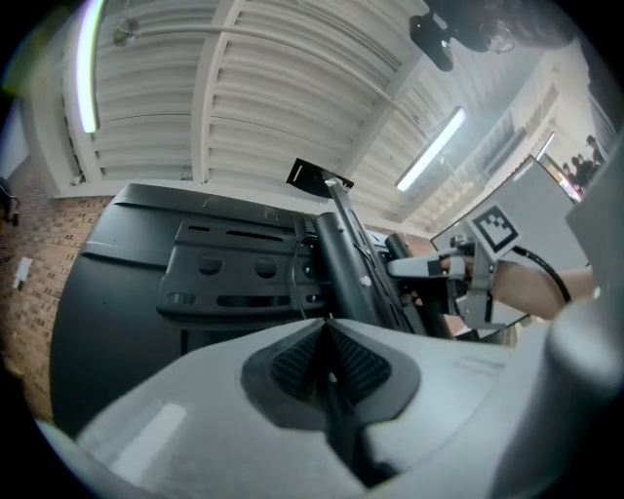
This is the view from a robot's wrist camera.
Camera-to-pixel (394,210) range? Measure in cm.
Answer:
234.6
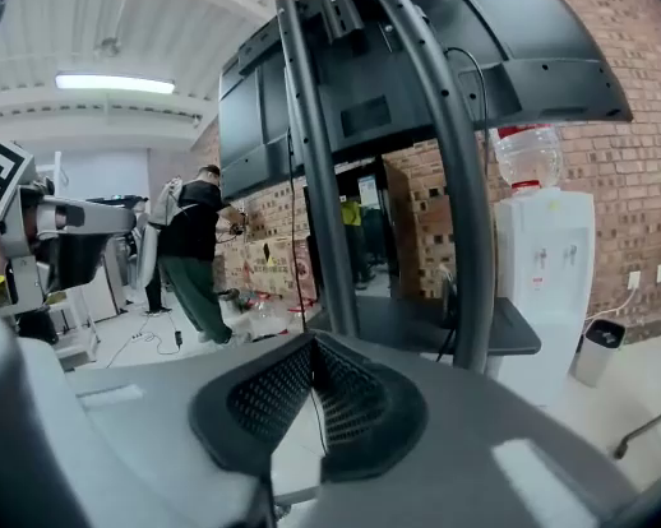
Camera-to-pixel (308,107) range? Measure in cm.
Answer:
25.0
